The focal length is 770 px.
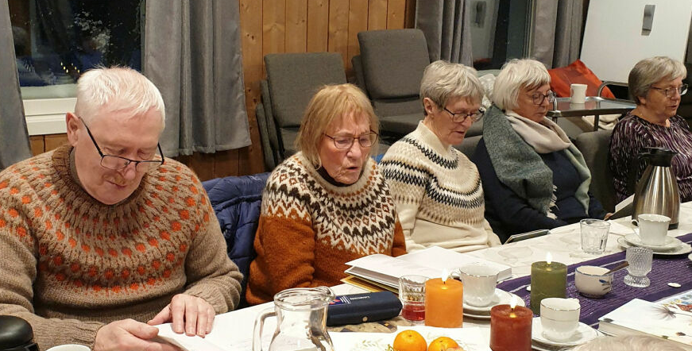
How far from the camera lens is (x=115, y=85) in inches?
64.6

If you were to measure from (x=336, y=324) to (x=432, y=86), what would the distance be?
1382 mm

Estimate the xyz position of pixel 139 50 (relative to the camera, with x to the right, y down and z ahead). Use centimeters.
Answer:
(-111, -67, 411)

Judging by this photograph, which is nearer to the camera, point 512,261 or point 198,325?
point 198,325

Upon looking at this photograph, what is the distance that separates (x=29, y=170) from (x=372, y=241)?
3.16ft

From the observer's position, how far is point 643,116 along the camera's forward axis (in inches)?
145

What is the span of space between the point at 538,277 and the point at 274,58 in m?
2.69

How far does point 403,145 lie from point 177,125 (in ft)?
5.76

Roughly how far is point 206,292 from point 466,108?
1.30m

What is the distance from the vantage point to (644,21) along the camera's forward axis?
585 centimetres

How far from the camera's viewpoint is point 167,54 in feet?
12.8

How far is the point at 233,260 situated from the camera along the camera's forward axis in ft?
7.18

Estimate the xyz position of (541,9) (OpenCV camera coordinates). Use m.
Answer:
(1.44, -1.23, 5.74)

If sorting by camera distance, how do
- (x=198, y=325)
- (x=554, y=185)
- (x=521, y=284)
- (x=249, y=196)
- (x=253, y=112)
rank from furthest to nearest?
(x=253, y=112) → (x=554, y=185) → (x=249, y=196) → (x=521, y=284) → (x=198, y=325)

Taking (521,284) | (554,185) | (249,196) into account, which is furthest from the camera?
(554,185)

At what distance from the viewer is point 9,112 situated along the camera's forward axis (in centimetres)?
340

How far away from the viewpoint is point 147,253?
5.68ft

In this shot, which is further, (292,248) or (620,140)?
(620,140)

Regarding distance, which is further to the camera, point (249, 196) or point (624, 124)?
point (624, 124)

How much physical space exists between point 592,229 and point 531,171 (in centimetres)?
86

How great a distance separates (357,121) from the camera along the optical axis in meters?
2.20

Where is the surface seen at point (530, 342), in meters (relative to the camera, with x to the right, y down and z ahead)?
(0.34, 0.30, 1.42)

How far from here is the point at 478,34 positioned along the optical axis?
18.9ft
